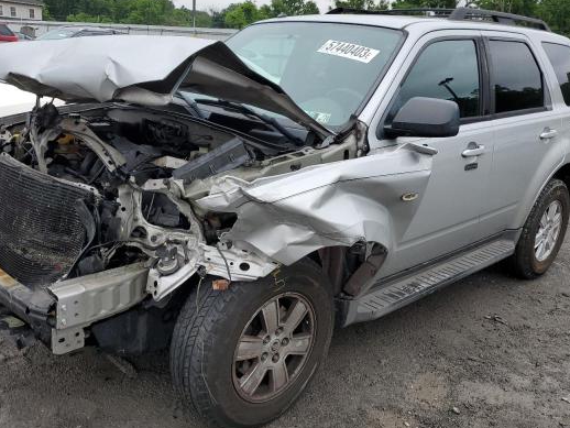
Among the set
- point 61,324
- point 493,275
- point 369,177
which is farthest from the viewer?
point 493,275

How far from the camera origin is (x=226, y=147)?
273 cm

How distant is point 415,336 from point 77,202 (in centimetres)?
234

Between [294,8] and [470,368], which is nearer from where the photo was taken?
[470,368]

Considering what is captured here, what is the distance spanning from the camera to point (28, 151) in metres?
3.24

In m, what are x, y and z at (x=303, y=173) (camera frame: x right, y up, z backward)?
(0.08, 0.17, -2.54)

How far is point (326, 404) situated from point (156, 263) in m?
1.25

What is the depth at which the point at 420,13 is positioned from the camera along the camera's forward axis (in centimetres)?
459

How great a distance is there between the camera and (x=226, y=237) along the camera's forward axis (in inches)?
95.3

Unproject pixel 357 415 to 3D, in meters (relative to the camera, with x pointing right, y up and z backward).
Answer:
(0.36, -1.00, -3.02)

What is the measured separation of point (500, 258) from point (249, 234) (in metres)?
2.51

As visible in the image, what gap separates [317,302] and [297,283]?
0.21 metres

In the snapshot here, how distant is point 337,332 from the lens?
12.6 ft

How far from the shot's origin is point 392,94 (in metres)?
3.18

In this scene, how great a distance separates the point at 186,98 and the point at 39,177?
1071mm

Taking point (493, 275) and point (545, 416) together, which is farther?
point (493, 275)

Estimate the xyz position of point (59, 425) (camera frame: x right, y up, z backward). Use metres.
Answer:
(-1.05, -0.98, -2.76)

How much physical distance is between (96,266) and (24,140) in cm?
125

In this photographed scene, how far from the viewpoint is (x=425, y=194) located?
129 inches

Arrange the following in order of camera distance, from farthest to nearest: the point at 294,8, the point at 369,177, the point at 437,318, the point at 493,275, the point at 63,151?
the point at 294,8 > the point at 493,275 > the point at 437,318 > the point at 63,151 > the point at 369,177

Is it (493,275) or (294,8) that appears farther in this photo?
(294,8)

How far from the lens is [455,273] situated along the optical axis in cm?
385

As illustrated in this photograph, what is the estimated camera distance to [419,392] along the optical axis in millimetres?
3272
